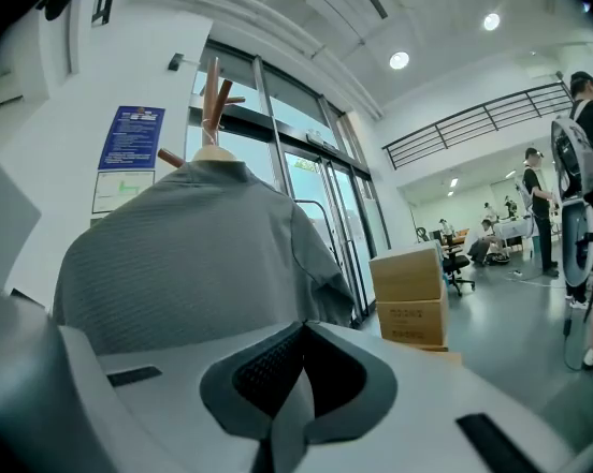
Q1. How far is it from point (422, 158) over to point (260, 93) (meters)? Leave out the unit.
A1. 4.02

Q2. what is the distance from camera to point (409, 106) minus the distance to point (210, 99)
Use meters. Leave out the unit.
A2. 2.92

Q3. Answer this for the image: point (388, 327) closer to the camera than point (260, 93)? (yes/no)
A3. Yes.

Q4. What distance separates point (382, 188) from the camera (meters)? Leave out the unit.
A4. 3.30

Q5. I need to know which is nearer the camera, point (422, 158) or point (347, 164).
A5. point (347, 164)

